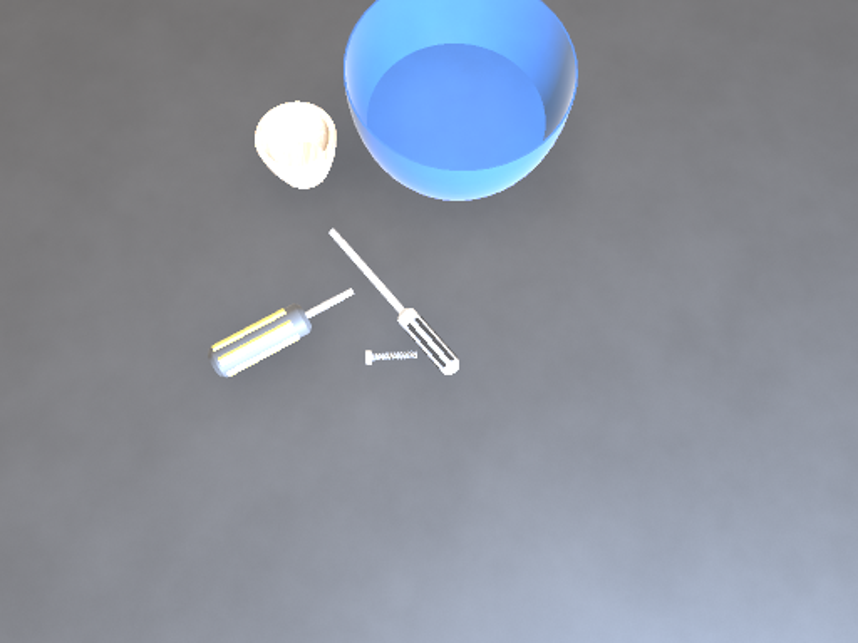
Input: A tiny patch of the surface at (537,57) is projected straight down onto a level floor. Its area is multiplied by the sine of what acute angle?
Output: 14°
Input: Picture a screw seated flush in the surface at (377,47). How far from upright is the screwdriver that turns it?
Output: 78°
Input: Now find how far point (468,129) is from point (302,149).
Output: 11.4 centimetres
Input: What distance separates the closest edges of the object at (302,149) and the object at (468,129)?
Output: 1.2 centimetres
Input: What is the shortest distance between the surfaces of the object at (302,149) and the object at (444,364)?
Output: 3.4 centimetres
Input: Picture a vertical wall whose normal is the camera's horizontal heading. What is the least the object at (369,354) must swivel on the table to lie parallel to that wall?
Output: 3°
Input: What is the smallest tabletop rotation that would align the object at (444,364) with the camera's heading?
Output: 43°
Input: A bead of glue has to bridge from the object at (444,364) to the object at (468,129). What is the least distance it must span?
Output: 5.0 centimetres
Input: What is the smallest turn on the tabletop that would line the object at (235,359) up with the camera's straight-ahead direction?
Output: 58°
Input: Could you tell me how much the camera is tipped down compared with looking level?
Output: 73°
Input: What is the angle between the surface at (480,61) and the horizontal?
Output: 0°
